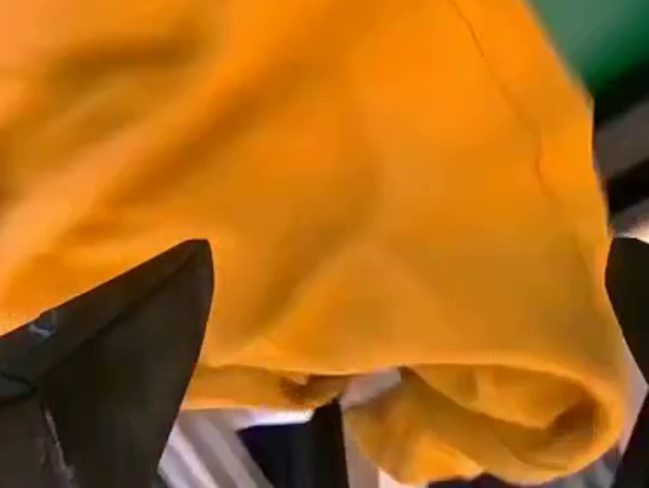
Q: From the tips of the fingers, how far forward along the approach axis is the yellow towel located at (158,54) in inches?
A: 1.2 inches
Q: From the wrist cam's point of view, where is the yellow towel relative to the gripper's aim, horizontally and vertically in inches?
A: Left: 2.3 inches, up: 1.5 inches
